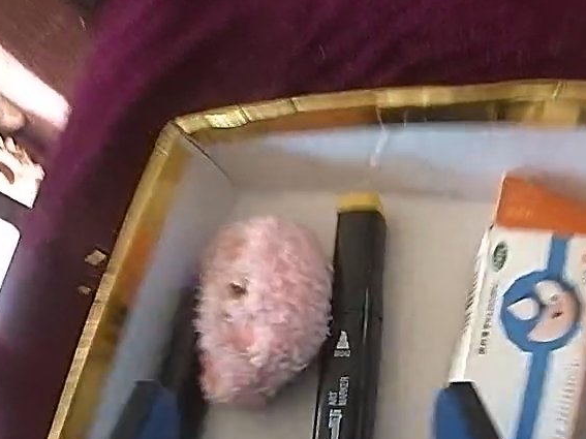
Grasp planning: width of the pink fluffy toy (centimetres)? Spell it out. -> Four centimetres
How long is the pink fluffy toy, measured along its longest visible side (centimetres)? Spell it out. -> Six centimetres
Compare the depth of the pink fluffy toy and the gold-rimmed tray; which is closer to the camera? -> The gold-rimmed tray
